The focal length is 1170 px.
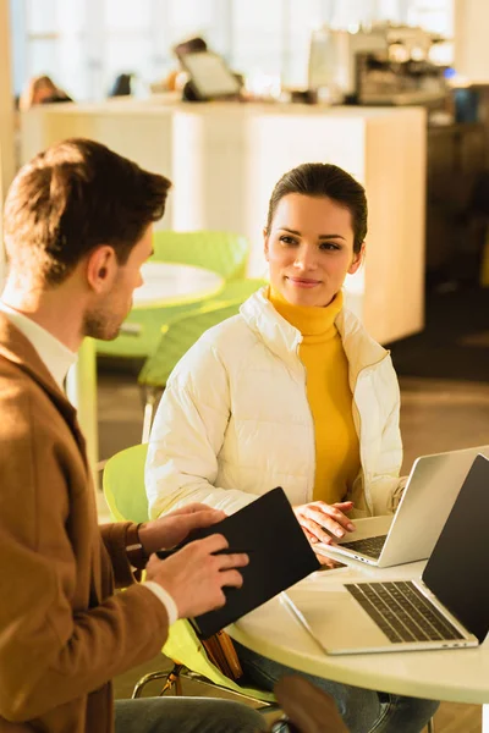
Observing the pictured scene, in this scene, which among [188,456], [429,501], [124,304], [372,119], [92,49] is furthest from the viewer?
[92,49]

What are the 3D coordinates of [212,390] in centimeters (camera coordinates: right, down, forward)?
(-6, 5, 223)

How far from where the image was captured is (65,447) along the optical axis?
4.58 ft

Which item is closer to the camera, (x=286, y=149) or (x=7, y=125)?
(x=7, y=125)

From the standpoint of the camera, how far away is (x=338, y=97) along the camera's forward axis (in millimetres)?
7137

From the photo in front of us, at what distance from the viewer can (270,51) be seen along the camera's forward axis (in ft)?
39.1

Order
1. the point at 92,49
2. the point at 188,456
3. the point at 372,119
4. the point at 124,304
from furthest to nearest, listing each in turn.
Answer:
the point at 92,49, the point at 372,119, the point at 188,456, the point at 124,304

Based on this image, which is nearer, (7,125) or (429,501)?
(429,501)

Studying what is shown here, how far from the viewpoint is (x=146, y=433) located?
3.94 meters

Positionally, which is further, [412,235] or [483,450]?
[412,235]

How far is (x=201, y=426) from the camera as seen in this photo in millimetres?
2205

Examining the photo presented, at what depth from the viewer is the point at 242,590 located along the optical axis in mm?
1614

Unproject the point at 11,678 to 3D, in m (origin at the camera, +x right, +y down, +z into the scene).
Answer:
(-0.27, 0.36, 1.34)

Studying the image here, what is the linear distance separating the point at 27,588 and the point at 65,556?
2.9 inches

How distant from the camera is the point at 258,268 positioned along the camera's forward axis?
6582 millimetres

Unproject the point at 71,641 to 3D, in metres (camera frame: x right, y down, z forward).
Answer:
(-0.20, 0.32, 1.37)

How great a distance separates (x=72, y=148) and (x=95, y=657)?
61 cm

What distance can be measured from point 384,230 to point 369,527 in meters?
4.65

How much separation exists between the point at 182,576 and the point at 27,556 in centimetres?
28

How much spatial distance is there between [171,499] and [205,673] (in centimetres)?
32

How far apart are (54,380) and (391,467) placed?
3.51 feet

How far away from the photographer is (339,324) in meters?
2.42

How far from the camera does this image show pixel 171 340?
4.04 meters
